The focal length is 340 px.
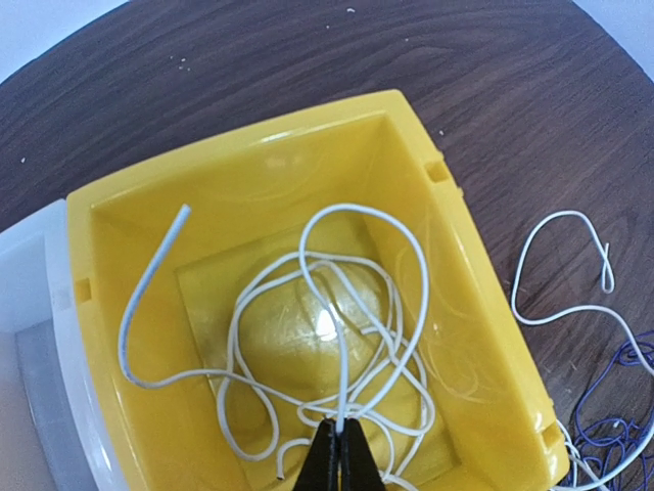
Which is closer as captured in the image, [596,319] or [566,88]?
[596,319]

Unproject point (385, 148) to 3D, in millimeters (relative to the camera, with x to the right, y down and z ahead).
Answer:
(17, -37, 113)

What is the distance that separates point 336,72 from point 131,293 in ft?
0.607

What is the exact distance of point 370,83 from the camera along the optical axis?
0.206m

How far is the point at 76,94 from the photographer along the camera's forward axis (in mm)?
194

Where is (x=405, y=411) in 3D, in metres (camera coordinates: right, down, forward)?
(0.033, 0.073, 0.149)

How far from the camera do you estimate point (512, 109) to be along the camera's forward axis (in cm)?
21.1

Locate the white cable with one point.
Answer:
[353,207]

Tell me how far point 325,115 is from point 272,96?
116 mm

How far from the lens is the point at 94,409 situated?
0.239 ft

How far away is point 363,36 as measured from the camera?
0.722 feet

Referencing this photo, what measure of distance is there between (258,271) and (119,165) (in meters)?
0.116

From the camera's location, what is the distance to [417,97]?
0.205 metres

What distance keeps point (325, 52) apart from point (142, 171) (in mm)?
175

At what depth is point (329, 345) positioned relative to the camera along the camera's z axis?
0.156m

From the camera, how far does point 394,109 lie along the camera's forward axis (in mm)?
104

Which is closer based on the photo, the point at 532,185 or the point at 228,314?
the point at 228,314
